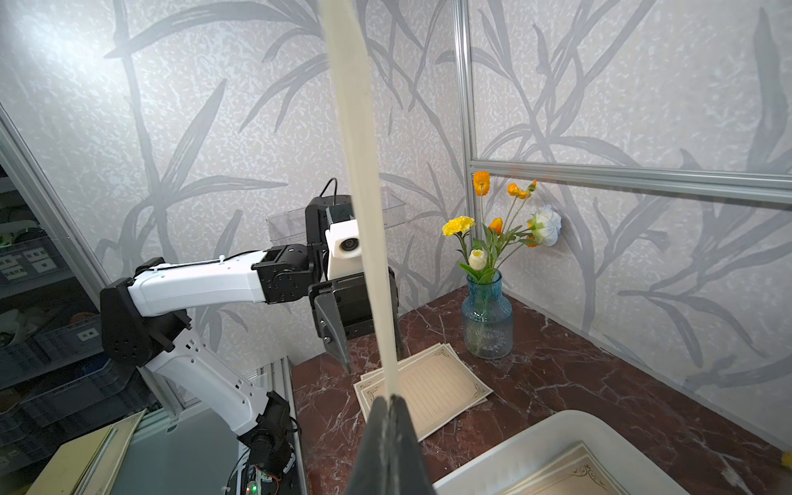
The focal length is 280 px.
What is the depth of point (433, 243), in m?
0.973
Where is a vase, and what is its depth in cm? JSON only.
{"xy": [488, 322], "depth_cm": 66.0}
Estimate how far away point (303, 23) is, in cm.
64.9
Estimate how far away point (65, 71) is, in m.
0.521
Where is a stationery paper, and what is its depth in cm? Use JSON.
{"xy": [441, 389], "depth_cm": 65.2}
